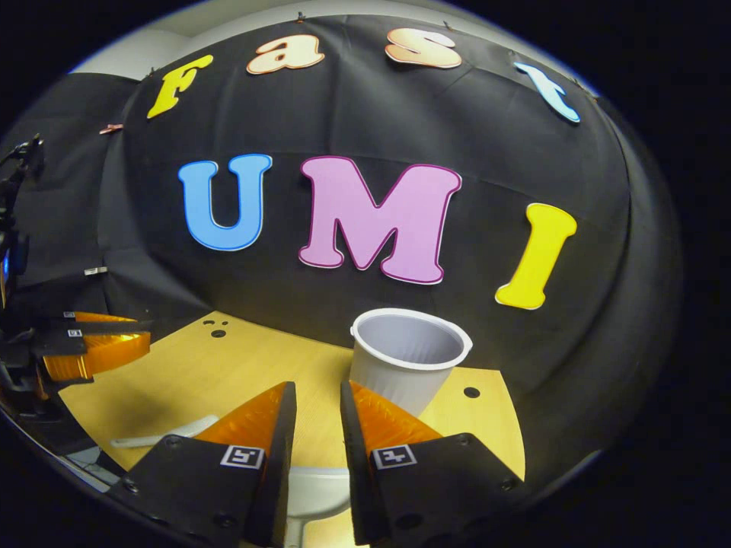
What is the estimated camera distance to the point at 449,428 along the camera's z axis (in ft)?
1.441

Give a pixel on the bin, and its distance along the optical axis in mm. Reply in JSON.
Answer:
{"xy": [406, 365], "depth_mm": 348}

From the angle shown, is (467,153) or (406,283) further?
(406,283)

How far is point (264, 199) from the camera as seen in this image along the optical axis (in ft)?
1.908

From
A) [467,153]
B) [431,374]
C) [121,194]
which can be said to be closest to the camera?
[431,374]

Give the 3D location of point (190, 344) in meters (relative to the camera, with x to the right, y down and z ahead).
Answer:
(-0.552, 0.262, 0.606)

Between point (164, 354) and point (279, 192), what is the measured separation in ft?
2.126

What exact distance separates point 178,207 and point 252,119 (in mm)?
433

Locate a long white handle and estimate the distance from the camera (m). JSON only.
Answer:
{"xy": [195, 428], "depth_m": 0.307}

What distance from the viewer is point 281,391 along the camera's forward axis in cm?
11.8

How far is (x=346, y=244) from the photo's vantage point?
1.954 feet

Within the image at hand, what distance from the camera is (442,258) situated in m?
0.571

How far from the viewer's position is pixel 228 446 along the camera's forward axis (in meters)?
0.056

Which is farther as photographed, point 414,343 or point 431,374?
point 414,343

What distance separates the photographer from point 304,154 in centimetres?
51.8

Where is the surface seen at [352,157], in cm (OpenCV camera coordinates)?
(-1.9, -30.5, 50.4)

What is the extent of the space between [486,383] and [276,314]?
726 mm

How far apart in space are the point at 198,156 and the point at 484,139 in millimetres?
798

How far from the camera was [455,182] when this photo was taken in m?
0.489
